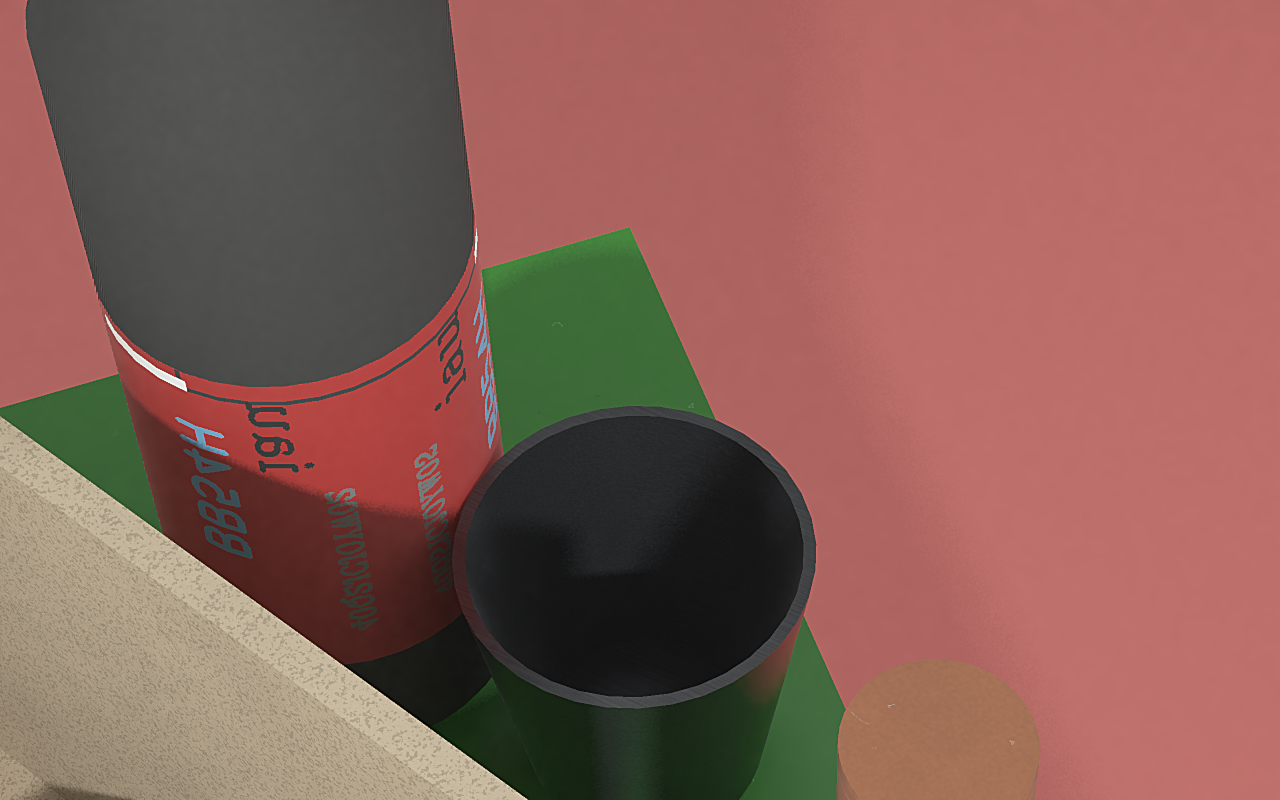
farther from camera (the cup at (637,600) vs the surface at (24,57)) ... the surface at (24,57)
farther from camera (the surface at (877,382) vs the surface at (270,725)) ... the surface at (877,382)
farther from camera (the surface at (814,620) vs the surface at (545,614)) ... the surface at (814,620)
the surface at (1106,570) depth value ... 1.8 m
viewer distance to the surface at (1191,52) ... 2.1 m
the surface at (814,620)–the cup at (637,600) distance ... 1.0 m
